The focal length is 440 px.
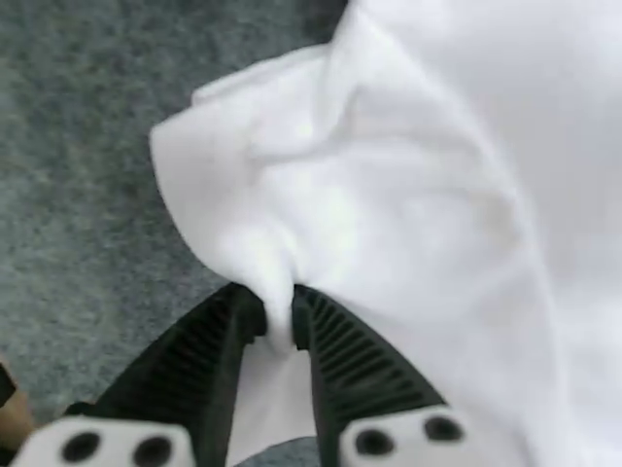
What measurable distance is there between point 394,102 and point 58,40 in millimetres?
68

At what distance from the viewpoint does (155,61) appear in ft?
0.291

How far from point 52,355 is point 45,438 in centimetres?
7.2

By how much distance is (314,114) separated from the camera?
0.297 ft

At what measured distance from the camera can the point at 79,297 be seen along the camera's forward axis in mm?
122

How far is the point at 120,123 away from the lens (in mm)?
96

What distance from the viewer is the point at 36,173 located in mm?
104

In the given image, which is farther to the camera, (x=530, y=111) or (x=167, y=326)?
(x=167, y=326)

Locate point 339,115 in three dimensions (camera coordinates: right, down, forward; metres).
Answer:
(0.007, -0.023, 0.090)

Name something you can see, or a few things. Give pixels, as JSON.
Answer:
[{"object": "white shirt", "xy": [408, 176]}]

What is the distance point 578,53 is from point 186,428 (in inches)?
3.84

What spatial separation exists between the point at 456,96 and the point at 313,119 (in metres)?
0.028

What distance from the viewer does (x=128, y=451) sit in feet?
0.232

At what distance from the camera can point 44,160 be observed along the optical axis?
4.01 inches

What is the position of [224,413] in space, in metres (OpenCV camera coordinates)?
(-0.017, 0.039, 0.094)

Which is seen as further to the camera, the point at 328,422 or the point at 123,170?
the point at 123,170

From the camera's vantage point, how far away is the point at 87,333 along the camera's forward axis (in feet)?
0.423

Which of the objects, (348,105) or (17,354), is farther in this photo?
(17,354)
